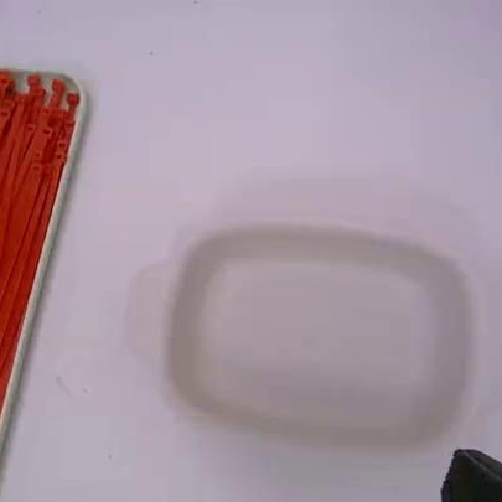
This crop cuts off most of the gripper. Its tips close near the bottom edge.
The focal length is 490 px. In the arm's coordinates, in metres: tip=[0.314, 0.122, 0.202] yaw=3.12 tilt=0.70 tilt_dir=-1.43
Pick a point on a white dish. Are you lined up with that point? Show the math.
White dish: pixel (317, 327)
Going straight down, the gripper lands at: (266, 440)
Offset right in the picture ≈ 0.037 m
Offset up in the picture ≈ 0.074 m
Picture right, in the arm's axes = (cos(yaw), sin(yaw)) = (cos(3.12), sin(3.12)) = (-1.000, 0.022)
Picture up, in the arm's axes = (-sin(yaw), cos(yaw)) = (-0.022, -1.000)
Move = offset right × picture right + offset up × picture up = 0.037 × (-1.000, 0.022) + 0.074 × (-0.022, -1.000) = (-0.039, -0.073) m
New position = tip + move = (0.314, 0.122) + (-0.039, -0.073) = (0.275, 0.049) m
Distance to move = √((-0.039)² + (-0.073)²) = 0.083 m
Lined up (within 0.02 m)? 0.083 ≥ 0.02, so no
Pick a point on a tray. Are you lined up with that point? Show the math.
Tray: pixel (1, 273)
Going straight down, the gripper lands at: (266, 440)
Offset right in the picture ≈ -0.195 m
Offset up in the picture ≈ 0.122 m
Picture right, in the arm's axes = (cos(yaw), sin(yaw)) = (cos(3.12), sin(3.12)) = (-1.000, 0.022)
Picture up, in the arm's axes = (-sin(yaw), cos(yaw)) = (-0.022, -1.000)
Move = offset right × picture right + offset up × picture up = -0.195 × (-1.000, 0.022) + 0.122 × (-0.022, -1.000) = (0.192, -0.126) m
New position = tip + move = (0.314, 0.122) + (0.192, -0.126) = (0.506, -0.004) m
Distance to move = √(0.192² + (-0.126)²) = 0.230 m
Lined up (within 0.02 m)? 0.230 ≥ 0.02, so no
